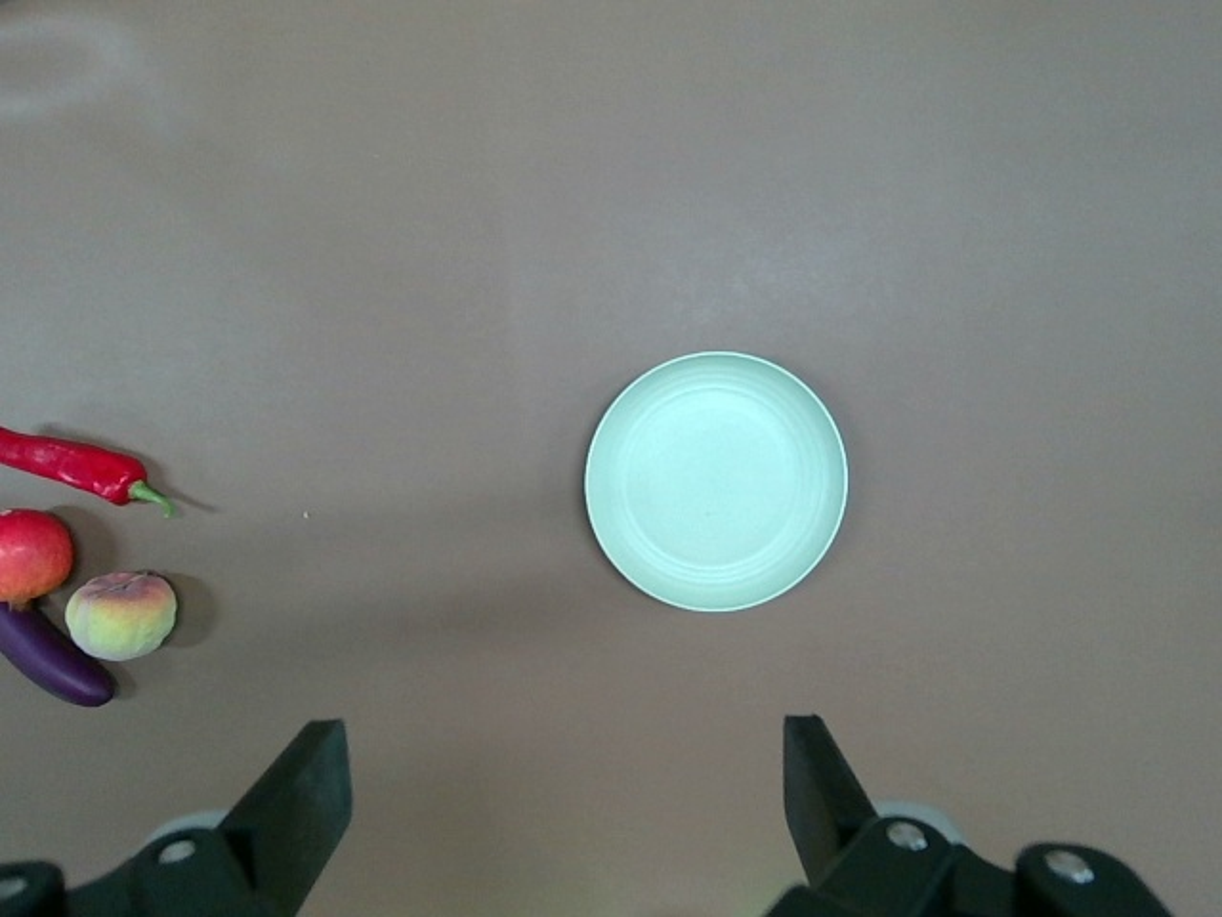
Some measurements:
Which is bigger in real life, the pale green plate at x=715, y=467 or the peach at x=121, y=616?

the pale green plate

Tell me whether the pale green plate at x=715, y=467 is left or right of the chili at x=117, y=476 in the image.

right

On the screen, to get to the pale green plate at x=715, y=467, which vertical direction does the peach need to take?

up

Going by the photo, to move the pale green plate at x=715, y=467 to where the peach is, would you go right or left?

left

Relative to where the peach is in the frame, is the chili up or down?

up

